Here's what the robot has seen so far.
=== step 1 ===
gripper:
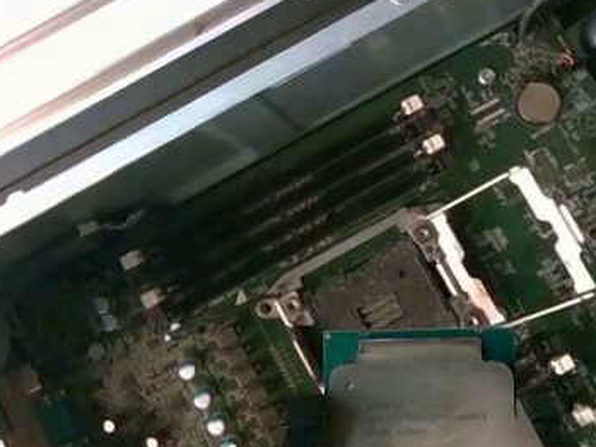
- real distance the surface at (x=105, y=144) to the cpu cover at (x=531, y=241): 20.8 centimeters
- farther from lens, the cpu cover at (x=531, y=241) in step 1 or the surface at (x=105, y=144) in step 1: The cpu cover at (x=531, y=241) in step 1
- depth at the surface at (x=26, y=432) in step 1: 32.4 centimeters
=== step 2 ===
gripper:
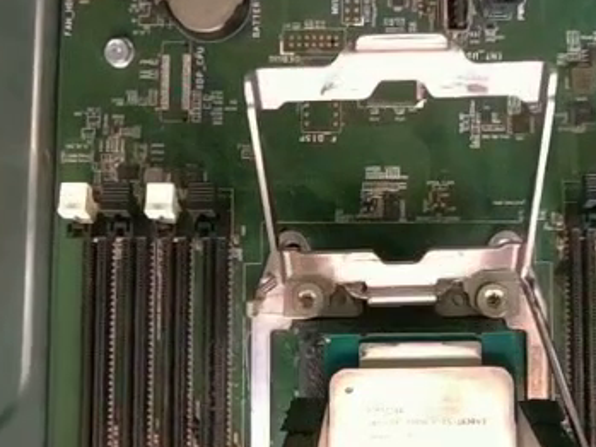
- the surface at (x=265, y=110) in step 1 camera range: 24.8 centimeters
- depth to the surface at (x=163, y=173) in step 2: 18.1 centimeters
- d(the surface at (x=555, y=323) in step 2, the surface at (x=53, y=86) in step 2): 14.5 centimeters
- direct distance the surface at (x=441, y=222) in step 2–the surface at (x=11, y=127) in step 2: 10.9 centimeters
